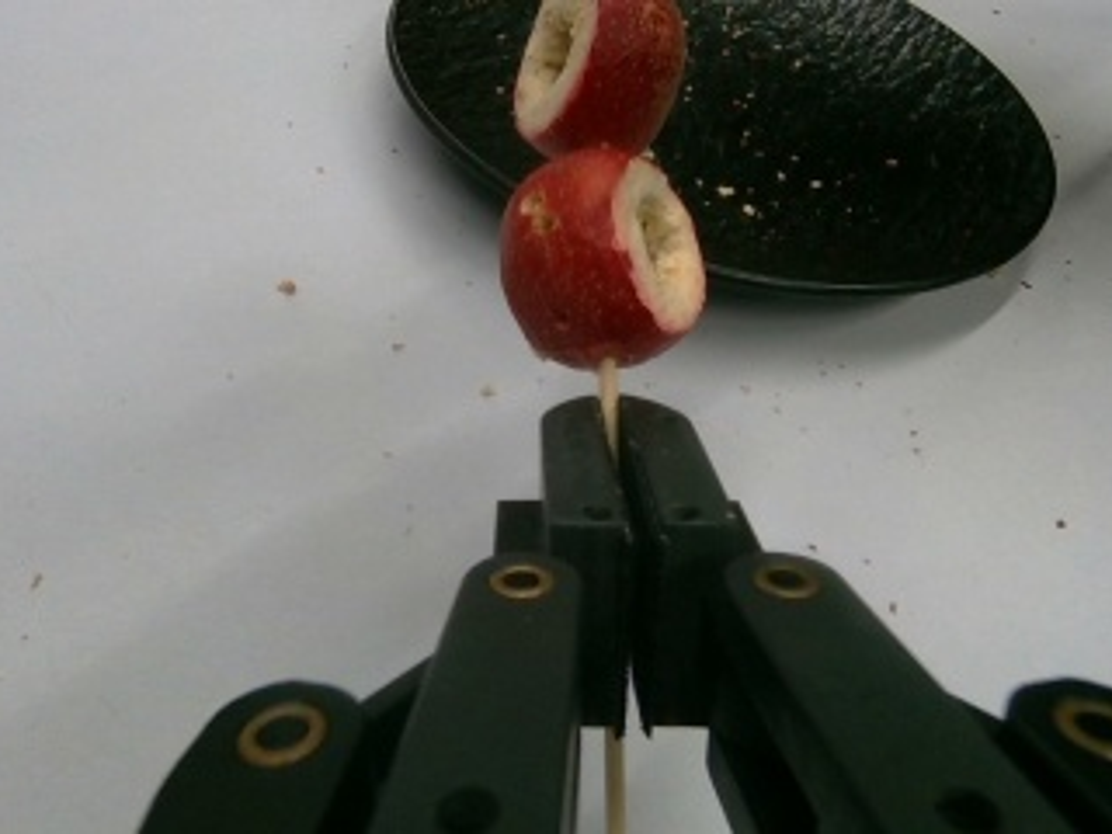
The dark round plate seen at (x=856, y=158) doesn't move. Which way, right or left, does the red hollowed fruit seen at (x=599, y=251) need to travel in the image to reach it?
right
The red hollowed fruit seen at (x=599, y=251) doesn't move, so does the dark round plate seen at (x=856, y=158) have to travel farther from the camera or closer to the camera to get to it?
closer
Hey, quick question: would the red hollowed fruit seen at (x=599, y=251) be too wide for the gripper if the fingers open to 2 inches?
no
